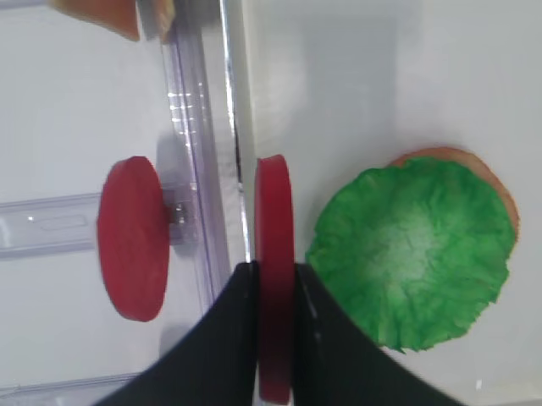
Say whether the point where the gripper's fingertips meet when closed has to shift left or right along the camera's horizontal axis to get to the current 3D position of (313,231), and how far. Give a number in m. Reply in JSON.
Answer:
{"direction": "right", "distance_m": 0.025}

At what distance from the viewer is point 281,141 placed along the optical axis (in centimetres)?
23.9

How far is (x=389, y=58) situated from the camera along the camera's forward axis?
22.7 cm

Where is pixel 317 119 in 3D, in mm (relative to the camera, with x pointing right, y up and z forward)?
(26, 37, 236)

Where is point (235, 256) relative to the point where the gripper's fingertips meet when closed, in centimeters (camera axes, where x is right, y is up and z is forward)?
(-2.3, -1.6, 13.2)

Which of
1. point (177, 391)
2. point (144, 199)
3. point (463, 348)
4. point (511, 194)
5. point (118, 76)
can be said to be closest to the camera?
point (177, 391)

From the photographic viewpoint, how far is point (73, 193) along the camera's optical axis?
9.53 inches

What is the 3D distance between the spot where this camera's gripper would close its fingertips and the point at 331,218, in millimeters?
115

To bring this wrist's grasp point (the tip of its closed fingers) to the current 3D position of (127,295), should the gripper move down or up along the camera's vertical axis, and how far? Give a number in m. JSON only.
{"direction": "down", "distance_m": 0.020}

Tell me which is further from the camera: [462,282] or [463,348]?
[463,348]

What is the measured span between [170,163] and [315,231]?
9.2cm

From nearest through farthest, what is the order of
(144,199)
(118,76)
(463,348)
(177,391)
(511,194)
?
(177,391), (144,199), (118,76), (511,194), (463,348)

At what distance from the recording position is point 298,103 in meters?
0.233

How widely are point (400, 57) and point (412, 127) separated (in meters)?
0.040

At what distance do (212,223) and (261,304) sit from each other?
0.504 ft

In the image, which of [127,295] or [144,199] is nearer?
[127,295]

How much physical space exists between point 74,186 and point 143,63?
0.268ft

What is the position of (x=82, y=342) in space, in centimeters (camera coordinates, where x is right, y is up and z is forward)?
(-12.1, -10.1, 26.7)

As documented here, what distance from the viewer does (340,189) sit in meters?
0.228

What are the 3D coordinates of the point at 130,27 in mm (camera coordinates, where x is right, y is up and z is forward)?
(-64, 71, 190)

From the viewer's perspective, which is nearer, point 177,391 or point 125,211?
point 177,391

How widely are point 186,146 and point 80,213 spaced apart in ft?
0.247

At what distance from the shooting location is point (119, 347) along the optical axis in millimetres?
269

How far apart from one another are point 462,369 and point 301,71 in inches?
8.94

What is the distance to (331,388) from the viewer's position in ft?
0.204

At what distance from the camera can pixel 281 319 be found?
3.86 inches

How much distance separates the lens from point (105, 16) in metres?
0.170
